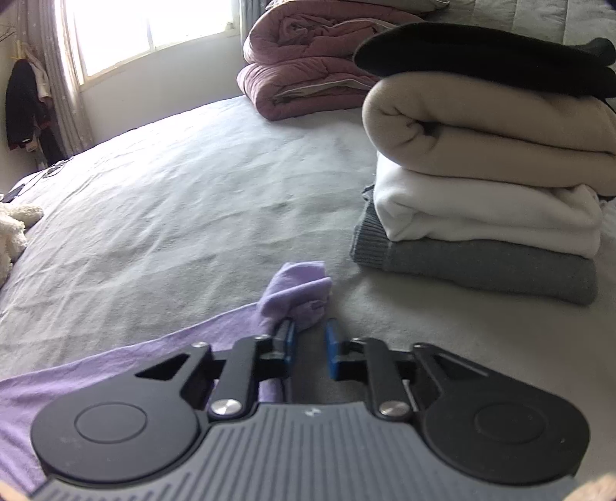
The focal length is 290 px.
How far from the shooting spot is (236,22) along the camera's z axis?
1.577 meters

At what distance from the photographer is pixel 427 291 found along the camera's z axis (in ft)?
0.590

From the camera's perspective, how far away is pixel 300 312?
0.145 m

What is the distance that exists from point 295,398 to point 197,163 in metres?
0.420

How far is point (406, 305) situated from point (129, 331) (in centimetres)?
19.7

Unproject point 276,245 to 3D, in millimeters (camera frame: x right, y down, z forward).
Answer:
(-27, -8, 232)

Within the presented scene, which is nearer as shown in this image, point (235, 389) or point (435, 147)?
point (235, 389)

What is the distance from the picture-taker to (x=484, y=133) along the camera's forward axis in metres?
0.139

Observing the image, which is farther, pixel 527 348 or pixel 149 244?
pixel 149 244

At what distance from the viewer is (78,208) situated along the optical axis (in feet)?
1.297

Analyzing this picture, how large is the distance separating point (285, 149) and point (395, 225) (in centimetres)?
29.1

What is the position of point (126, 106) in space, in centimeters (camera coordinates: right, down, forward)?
(-148.2, -120.6, 172.9)

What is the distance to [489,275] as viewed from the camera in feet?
0.536

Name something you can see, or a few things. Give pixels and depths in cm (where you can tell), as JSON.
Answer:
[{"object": "rolled pink duvet", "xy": [308, 69], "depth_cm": 56.8}, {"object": "light purple garment", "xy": [116, 370]}, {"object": "grey bed", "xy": [173, 200], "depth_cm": 33.4}]

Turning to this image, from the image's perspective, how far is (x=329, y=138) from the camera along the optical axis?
437 millimetres

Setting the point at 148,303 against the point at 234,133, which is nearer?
the point at 148,303

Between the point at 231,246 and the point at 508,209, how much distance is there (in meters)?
0.213

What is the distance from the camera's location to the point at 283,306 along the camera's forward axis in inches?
5.55
